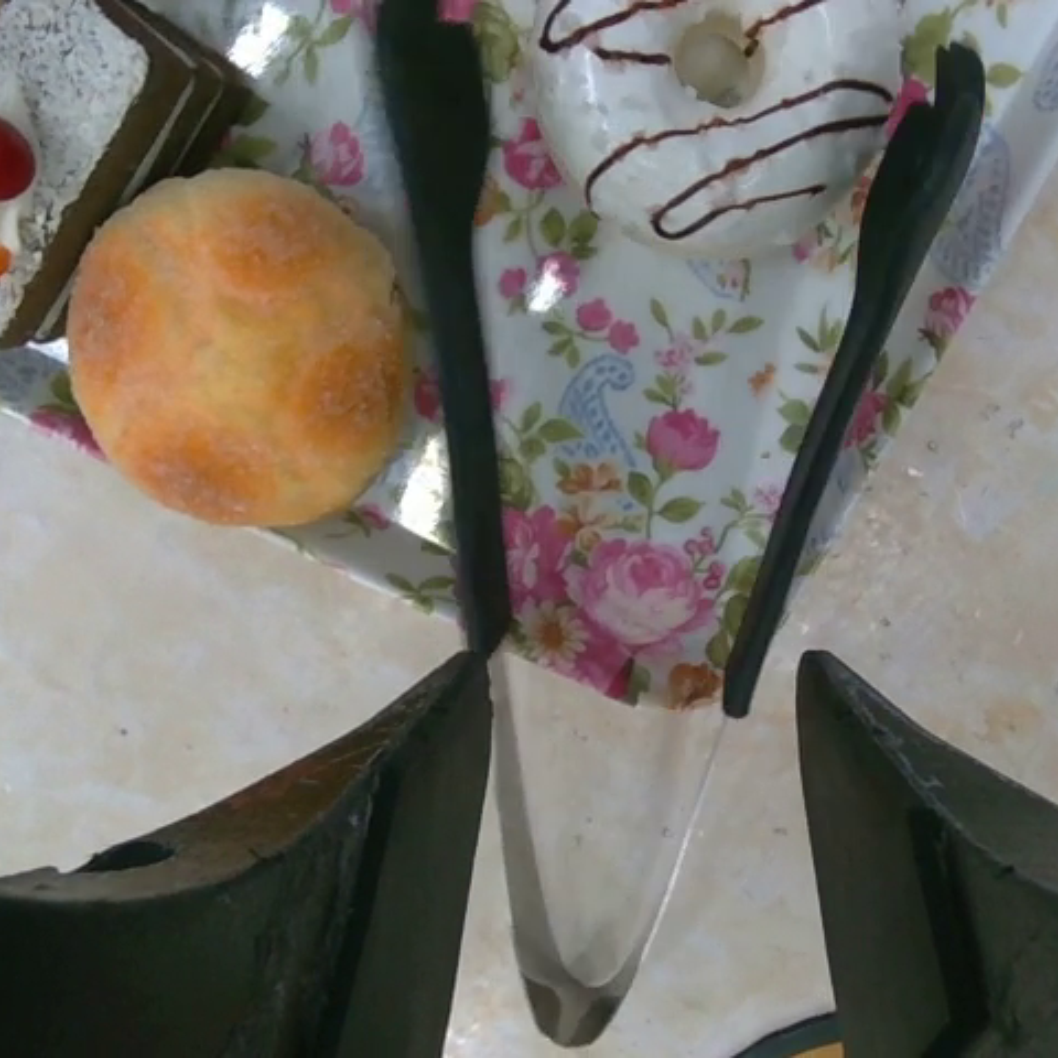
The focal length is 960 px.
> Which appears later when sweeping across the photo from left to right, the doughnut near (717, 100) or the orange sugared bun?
The doughnut.
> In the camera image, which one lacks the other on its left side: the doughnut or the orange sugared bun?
The orange sugared bun.
